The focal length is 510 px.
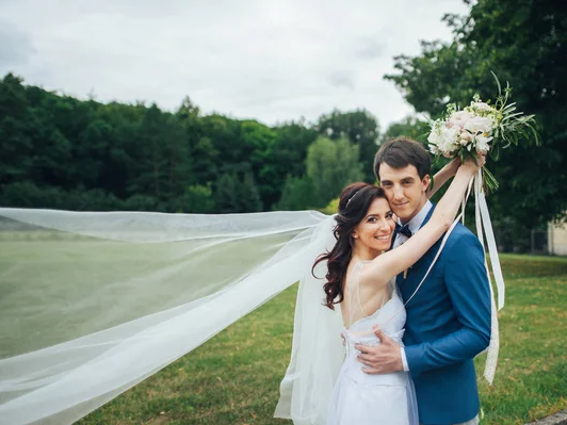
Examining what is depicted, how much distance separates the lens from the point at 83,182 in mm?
74160

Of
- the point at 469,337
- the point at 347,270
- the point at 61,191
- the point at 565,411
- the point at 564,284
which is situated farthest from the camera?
the point at 61,191

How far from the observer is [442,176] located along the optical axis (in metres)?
3.65

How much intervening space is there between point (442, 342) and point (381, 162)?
1.11 meters

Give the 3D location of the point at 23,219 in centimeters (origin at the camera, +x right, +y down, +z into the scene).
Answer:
(-240, 7, 464)

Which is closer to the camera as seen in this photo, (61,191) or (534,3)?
(534,3)

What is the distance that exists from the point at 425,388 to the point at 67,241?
352 cm

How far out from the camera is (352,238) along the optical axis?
128 inches

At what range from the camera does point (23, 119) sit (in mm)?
63316

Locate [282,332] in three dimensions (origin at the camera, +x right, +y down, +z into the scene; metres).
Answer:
(-0.01, 2.39, 10.10)

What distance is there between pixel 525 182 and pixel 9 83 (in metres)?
64.9

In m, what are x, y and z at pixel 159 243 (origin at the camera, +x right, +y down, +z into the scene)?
(-1.25, 0.31, 5.08)

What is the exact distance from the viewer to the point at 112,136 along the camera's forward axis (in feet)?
253

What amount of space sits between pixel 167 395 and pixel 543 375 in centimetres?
502

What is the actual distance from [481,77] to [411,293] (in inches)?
659

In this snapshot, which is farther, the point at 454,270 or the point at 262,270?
the point at 262,270

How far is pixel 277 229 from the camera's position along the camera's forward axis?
4.63 meters

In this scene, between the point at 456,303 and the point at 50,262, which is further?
the point at 50,262

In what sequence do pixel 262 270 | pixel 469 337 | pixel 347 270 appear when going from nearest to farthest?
pixel 469 337
pixel 347 270
pixel 262 270

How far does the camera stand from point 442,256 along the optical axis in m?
2.82

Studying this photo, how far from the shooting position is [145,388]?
686cm

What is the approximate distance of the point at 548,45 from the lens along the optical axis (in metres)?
18.5

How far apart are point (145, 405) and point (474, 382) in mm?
4410
